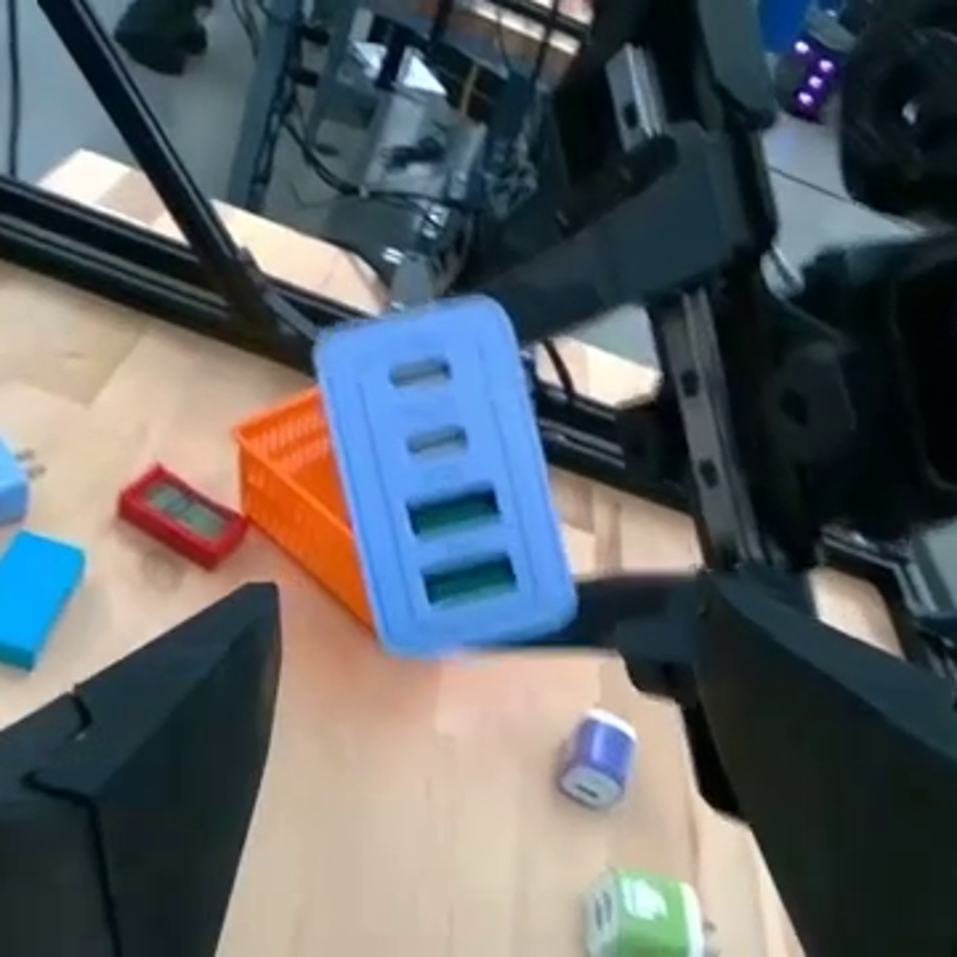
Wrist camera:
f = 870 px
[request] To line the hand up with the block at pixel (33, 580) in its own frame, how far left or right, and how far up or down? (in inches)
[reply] The sideways and vertical offset from the gripper's axis to the block at pixel (33, 580) is 7 inches left and 5 inches down.
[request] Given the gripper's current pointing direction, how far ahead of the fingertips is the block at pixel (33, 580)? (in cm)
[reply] Looks like 25 centimeters.
